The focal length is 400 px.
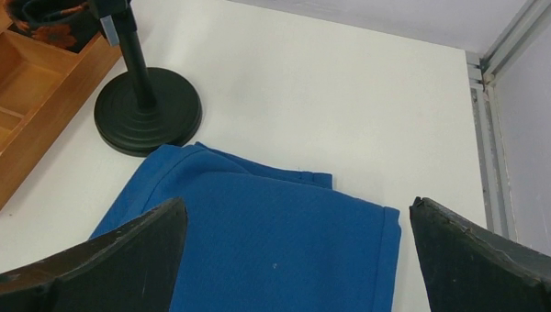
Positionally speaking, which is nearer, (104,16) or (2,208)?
(104,16)

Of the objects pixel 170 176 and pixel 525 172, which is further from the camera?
pixel 525 172

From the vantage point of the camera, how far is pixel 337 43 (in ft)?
1.77

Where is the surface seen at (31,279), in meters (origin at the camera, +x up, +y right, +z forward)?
(-0.023, -0.046, 0.077)

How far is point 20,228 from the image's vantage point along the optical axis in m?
0.38

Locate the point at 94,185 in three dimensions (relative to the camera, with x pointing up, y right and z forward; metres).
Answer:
(-0.030, -0.180, 0.407)

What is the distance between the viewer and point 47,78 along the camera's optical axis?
1.506 ft

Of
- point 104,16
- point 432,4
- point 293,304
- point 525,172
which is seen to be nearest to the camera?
point 104,16

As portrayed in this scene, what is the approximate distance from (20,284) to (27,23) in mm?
413

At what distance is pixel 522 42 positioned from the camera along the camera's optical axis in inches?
20.40

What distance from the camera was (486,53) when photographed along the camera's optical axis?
22.59 inches

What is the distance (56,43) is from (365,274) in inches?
15.03

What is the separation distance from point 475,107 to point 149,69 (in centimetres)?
42.4

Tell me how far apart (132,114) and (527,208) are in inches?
18.18

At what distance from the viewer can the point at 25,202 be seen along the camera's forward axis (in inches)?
15.42

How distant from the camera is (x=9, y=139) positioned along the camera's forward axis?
0.37 meters

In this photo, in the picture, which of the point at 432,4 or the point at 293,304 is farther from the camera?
the point at 432,4

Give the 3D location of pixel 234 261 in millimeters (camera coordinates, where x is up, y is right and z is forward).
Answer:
(-89, -34, 338)

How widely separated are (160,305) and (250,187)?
0.24 meters

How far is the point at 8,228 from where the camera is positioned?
378 mm

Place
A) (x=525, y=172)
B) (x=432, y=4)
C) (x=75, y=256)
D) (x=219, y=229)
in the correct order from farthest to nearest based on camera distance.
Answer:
(x=432, y=4), (x=525, y=172), (x=219, y=229), (x=75, y=256)

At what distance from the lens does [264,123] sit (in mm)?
463
